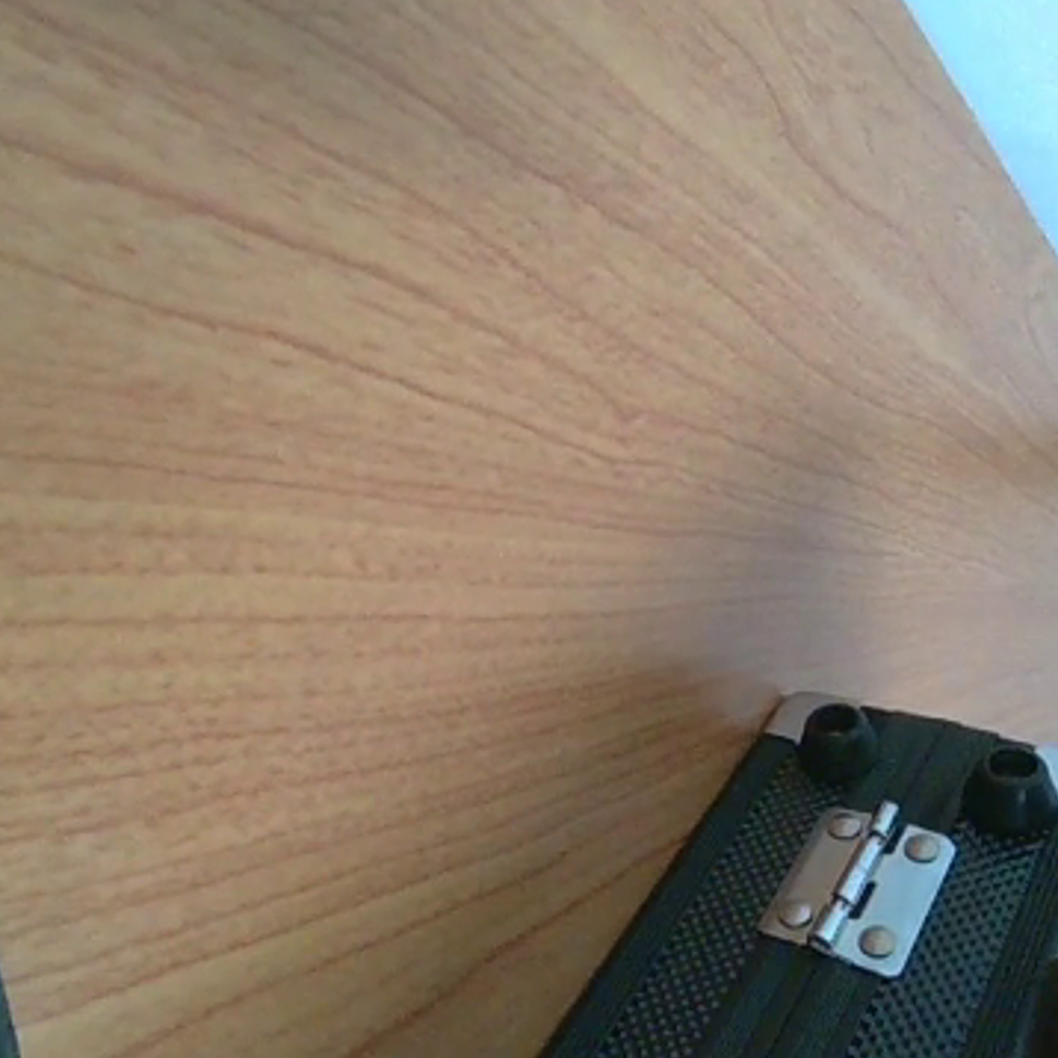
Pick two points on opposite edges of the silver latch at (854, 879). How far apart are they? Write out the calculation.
Real size ~ 2.1 cm
Opposite edges: (801, 855), (925, 912)
Size in the image = sqrt((925 - 801)**2 + (912 - 855)**2) = 136 px
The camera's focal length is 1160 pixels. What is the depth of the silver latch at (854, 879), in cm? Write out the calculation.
Depth = focal length * real size / size in the image = 1160 * 2.1 / 136 = 17.9 cm
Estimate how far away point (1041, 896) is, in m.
0.182
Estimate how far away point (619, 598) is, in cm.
16.8
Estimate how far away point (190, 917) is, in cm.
11.3
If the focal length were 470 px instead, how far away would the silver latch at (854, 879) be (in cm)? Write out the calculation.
Depth = focal length * real size / size in the image = 470 * 2.1 / 136 = 7.3 cm
